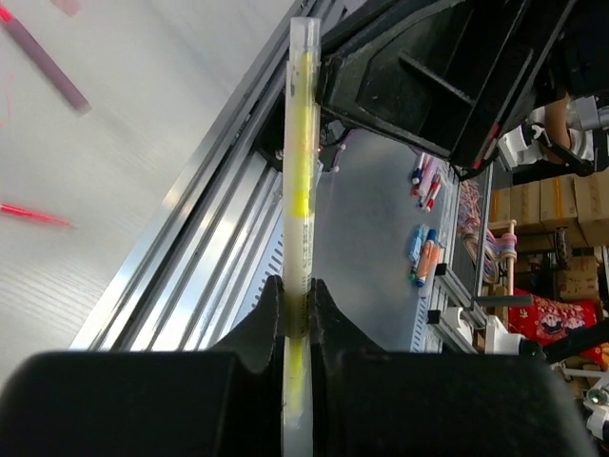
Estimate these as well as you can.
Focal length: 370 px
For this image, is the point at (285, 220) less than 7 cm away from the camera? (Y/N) N
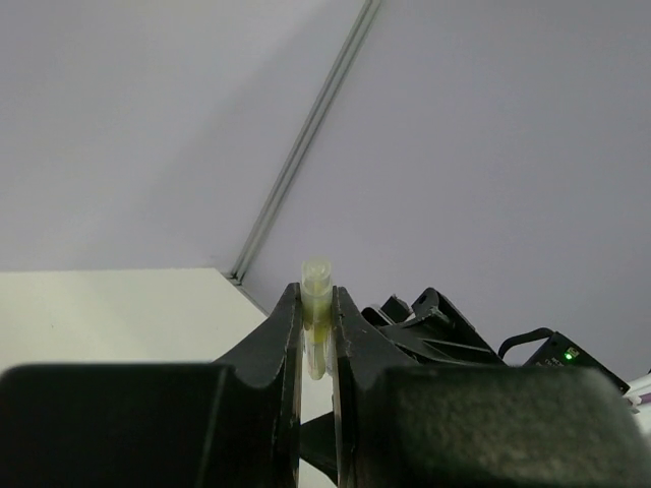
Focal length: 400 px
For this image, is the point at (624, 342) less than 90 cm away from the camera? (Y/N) Y
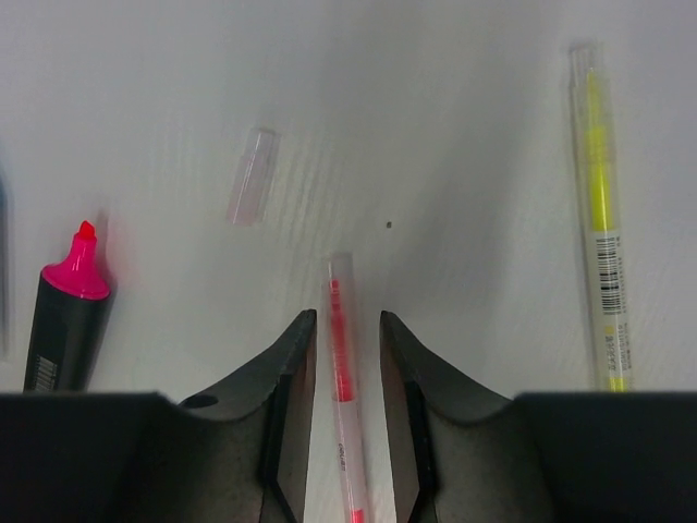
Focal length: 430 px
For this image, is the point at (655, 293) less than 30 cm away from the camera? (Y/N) Y
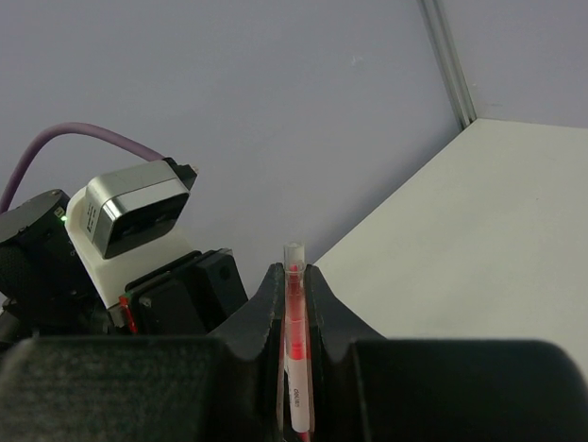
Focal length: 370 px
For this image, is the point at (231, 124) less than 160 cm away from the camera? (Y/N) Y
